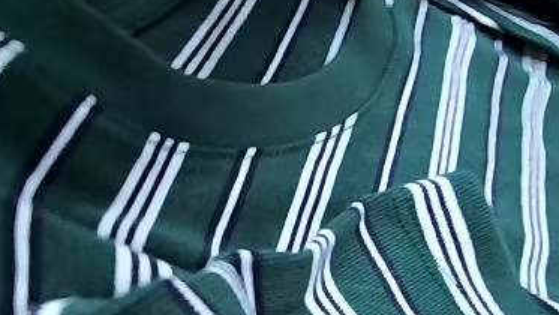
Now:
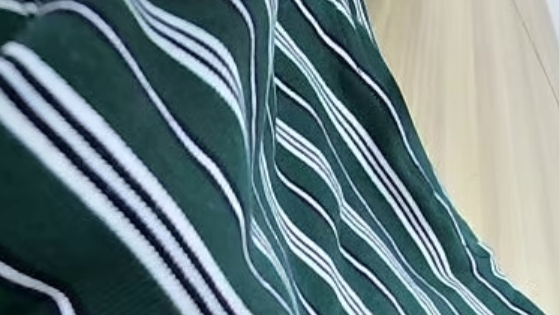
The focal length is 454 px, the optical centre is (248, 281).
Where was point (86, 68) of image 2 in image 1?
moved
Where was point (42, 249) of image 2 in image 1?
moved
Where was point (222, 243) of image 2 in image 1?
moved
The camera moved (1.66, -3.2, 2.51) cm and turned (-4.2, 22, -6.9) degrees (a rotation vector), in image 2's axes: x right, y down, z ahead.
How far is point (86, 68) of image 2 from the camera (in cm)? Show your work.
Match in image 1: it moved, so can't triangulate
Depth by eye ≈ 8.1 cm
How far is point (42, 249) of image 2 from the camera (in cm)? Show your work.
Match in image 1: it moved, so can't triangulate
Depth by eye ≈ 8.0 cm
